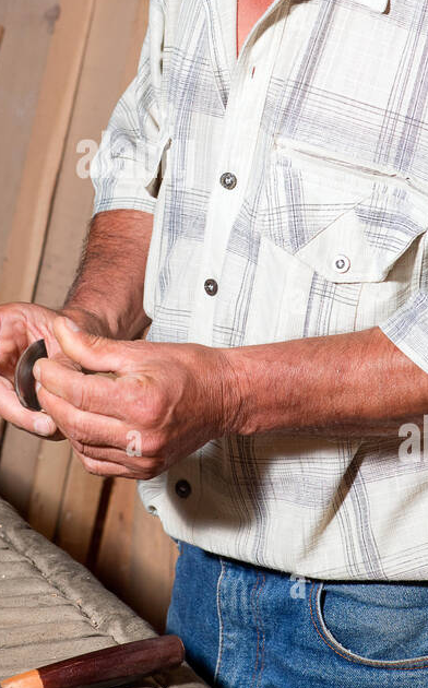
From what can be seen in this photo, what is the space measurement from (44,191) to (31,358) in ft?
4.67

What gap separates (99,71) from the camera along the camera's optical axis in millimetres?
2837

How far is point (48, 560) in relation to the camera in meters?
1.88

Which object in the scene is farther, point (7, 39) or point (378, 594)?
point (7, 39)

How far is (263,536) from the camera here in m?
1.68

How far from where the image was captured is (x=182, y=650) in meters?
1.64

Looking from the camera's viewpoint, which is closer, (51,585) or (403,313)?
(403,313)

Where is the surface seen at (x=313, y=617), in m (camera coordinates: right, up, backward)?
(0.12, -0.33, -1.68)

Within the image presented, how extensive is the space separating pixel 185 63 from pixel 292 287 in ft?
1.19

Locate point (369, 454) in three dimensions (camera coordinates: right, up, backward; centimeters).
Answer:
(18, -13, -163)

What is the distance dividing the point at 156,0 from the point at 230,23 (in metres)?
0.21

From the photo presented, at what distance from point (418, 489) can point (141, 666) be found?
14.9 inches

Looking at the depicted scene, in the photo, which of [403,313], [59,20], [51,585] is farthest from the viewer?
[59,20]

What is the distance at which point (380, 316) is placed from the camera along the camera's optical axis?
5.13 feet

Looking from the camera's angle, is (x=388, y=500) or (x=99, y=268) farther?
(x=99, y=268)

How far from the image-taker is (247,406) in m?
1.48

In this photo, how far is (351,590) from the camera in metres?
1.66

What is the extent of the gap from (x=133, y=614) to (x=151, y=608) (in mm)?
1103

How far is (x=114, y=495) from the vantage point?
2.98 metres

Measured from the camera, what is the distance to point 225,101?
1.69m

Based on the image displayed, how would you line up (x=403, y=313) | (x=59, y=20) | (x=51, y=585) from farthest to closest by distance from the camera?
(x=59, y=20) > (x=51, y=585) > (x=403, y=313)

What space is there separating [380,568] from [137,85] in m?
0.75

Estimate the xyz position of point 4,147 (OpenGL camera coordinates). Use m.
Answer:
(-0.49, 0.46, -3.12)
